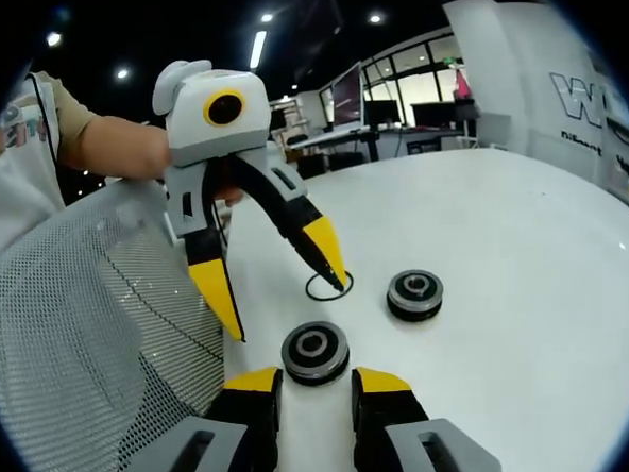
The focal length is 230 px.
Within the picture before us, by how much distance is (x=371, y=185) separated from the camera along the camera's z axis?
1.466ft

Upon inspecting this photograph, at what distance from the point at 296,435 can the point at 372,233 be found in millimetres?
228

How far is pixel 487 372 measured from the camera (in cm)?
8.7

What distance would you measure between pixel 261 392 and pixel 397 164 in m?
0.646

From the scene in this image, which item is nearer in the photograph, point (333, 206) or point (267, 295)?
point (267, 295)

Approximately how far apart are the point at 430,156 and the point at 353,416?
764mm

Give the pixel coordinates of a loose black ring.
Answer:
(326, 287)

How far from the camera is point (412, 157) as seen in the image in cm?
65.6

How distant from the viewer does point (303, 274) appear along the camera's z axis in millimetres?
225

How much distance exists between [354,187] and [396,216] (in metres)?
0.178

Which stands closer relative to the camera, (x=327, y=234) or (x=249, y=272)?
(x=327, y=234)

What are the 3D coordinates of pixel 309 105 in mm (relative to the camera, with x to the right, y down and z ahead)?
(-111, -2938, 4454)

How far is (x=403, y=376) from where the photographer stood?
0.352 ft

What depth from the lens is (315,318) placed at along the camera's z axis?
0.553ft

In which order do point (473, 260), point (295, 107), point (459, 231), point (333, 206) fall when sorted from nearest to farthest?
point (473, 260), point (459, 231), point (333, 206), point (295, 107)

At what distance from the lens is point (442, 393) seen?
3.49 inches

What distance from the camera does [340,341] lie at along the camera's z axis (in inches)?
4.81

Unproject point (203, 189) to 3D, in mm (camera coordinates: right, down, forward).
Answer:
(-75, -33, 138)
